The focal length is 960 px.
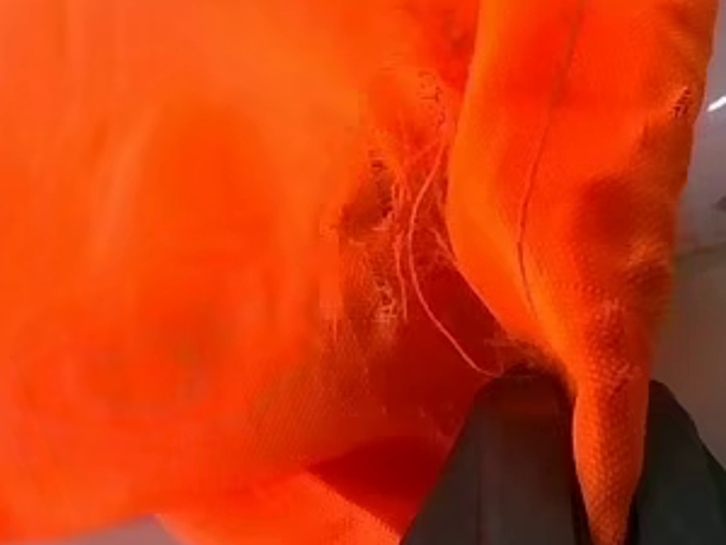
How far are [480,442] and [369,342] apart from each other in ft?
0.081

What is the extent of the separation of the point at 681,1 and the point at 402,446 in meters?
0.051

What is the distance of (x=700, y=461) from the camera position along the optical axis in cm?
7.0

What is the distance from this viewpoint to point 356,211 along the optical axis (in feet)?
0.332

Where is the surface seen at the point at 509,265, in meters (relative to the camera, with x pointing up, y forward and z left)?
(0.001, 0.082, -0.013)

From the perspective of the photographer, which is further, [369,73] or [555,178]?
[369,73]

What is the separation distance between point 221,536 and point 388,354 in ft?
0.110

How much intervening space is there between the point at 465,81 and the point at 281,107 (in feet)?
0.080

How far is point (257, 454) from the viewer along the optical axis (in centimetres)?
10.4

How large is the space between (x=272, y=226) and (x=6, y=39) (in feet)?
0.239

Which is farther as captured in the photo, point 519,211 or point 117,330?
point 117,330

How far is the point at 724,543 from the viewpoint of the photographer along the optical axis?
2.51 inches

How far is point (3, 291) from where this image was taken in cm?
13.2

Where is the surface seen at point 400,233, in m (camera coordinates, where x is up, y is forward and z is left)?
(0.004, 0.098, -0.004)

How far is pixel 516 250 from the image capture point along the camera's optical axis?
0.266 ft

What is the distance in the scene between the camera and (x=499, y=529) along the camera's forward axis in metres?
0.066

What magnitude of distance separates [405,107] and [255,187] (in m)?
0.020

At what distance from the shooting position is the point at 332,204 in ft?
0.340

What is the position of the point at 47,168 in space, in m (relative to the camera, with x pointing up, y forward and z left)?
(0.014, 0.138, 0.043)

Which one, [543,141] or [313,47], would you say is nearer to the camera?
[543,141]

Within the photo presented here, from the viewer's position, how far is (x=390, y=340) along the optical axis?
0.096 m
